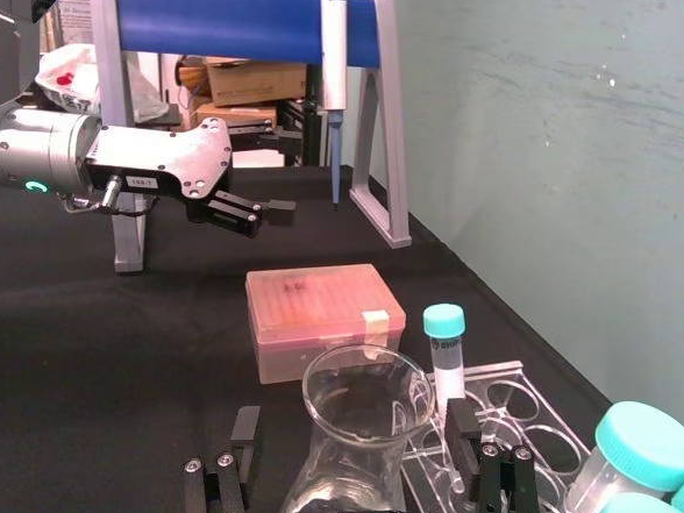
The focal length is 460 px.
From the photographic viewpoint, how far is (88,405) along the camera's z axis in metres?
0.319

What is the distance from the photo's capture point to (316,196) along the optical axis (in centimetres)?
69.2

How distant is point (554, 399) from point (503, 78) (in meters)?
0.677

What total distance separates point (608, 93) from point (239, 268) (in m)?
0.574

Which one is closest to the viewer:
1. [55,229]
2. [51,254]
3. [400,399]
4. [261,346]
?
[400,399]

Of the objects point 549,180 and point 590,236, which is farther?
point 549,180

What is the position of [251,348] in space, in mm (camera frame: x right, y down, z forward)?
(-77, 78, 389)

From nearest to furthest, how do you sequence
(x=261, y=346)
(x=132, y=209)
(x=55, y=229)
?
(x=261, y=346) → (x=132, y=209) → (x=55, y=229)

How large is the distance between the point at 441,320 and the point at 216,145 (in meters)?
0.204

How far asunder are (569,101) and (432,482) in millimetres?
658

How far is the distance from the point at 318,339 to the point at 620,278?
53.2cm

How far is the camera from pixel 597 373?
721 mm

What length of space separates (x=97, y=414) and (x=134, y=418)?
0.026m

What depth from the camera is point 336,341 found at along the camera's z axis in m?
0.352

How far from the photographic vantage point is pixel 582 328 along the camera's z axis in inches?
29.17

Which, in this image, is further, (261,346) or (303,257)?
(303,257)

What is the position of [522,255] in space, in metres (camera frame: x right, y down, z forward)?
(0.335, -0.002, 0.851)

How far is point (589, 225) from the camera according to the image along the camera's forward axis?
0.707 meters

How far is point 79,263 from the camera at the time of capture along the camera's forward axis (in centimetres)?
47.4

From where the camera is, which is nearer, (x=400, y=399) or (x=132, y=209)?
(x=400, y=399)

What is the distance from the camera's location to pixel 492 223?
926mm

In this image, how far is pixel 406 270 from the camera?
0.527m

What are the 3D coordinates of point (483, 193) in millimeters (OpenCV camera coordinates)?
(290, -129, 945)
